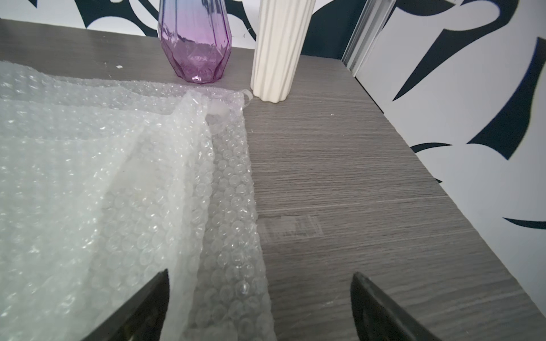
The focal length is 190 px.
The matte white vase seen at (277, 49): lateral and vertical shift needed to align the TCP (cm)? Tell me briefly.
Shift it 1 cm to the right and 11 cm up.
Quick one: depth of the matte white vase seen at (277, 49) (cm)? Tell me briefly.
Roughly 22 cm from the viewpoint.
